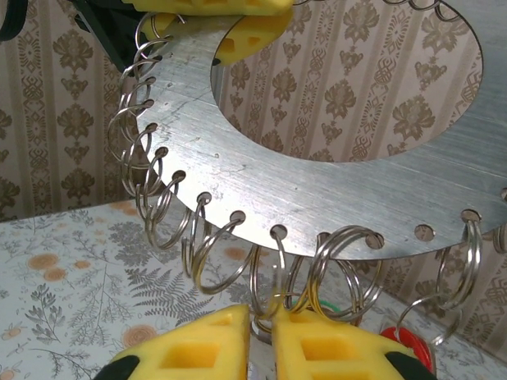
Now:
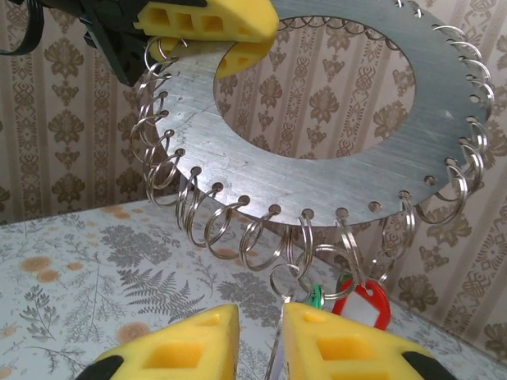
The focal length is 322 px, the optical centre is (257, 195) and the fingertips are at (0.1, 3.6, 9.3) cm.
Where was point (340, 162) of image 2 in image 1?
[372, 166]
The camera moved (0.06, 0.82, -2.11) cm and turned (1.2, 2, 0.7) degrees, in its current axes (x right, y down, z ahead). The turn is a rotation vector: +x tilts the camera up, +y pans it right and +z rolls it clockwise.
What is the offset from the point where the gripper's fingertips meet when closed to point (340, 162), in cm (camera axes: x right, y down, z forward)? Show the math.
Match in image 1: (372, 166)
Lens distortion: small
Without the rotation = (372, 166) rotated by (-1.2, -2, -0.7) degrees = (359, 172)
Parallax in x = 359 - 340 = 19 px
Pixels from centre = 359 - 257 = 102 px
Depth = (focal length × move right - pixels from centre × move ahead) / parallax = (322 × 0.06 - 102 × (-2.11)) / 19 = (19.32 - (-215.22)) / 19 = 234.54 / 19 = 12.3 cm
Right of the camera = (x - centre x) × depth / focal length = (340 - 257) × 12.3 / 322 = 3.2 cm
Down from the camera = (y - centre y) × depth / focal length = (162 - 195) × 12.3 / 322 = -1.3 cm
Offset = (right, down, depth) - fingertips = (3.2, -1.3, 12.3) - (0.1, 3.6, 9.3) = (3.1, -4.9, 3.0) cm
Between the fingers? no
